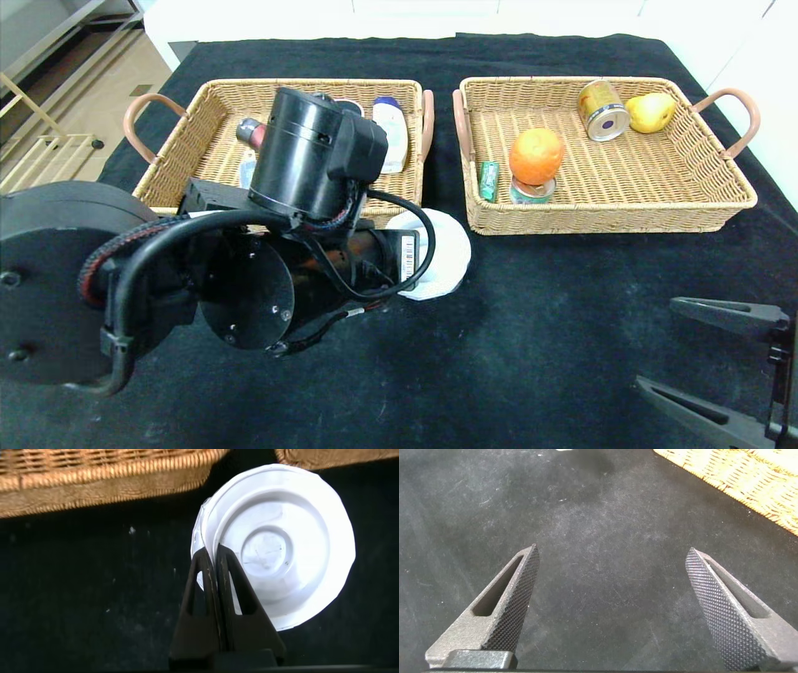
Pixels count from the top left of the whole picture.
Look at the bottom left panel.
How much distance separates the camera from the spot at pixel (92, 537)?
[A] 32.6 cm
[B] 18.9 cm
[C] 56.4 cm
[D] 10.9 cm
[B]
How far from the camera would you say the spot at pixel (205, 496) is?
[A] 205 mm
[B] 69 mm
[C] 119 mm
[A]
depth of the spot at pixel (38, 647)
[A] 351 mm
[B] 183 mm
[B]
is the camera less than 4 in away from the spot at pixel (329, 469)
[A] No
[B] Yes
[A]
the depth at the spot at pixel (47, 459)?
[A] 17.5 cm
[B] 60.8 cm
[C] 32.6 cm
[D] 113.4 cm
[A]
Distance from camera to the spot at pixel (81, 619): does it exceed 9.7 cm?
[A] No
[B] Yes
[B]
